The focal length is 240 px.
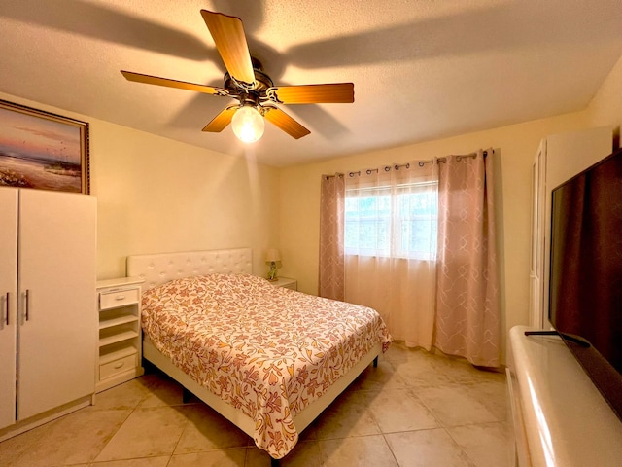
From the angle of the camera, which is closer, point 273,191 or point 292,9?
point 292,9

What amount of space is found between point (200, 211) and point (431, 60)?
2.83 meters

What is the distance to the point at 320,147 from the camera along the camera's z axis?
9.86 ft

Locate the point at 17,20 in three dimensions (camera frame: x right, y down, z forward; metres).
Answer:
(-1.49, -1.07, 1.20)

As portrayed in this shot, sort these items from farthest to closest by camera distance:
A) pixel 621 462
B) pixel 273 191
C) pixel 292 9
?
pixel 273 191 > pixel 292 9 > pixel 621 462

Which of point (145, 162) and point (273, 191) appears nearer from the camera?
point (145, 162)

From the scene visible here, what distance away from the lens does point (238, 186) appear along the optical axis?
3504 millimetres

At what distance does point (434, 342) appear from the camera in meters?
2.78

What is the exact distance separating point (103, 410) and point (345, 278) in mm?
2728

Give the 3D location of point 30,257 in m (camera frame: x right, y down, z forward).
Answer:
(-1.96, 0.17, 1.65)

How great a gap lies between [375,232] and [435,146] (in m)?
1.22

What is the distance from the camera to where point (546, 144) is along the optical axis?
5.59 feet

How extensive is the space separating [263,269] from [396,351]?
2.25m

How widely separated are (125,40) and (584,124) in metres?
3.43

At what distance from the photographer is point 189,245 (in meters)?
2.98

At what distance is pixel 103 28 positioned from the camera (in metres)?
1.24

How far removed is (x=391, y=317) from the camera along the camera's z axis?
3035mm

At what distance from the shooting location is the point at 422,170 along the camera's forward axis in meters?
2.79

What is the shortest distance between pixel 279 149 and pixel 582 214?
280 cm

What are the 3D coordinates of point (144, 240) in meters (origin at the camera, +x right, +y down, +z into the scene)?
(-1.84, 0.08, 2.61)

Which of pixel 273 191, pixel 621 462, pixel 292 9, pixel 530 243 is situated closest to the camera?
pixel 621 462

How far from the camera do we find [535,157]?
2.18 m

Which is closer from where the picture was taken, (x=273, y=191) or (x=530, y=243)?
(x=530, y=243)
